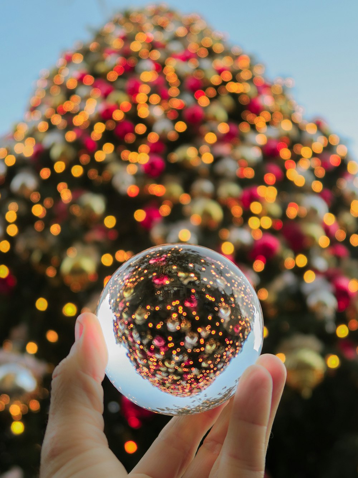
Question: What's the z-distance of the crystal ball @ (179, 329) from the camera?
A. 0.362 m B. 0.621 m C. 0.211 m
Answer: C

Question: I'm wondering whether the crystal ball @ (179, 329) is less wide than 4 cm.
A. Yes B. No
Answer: B

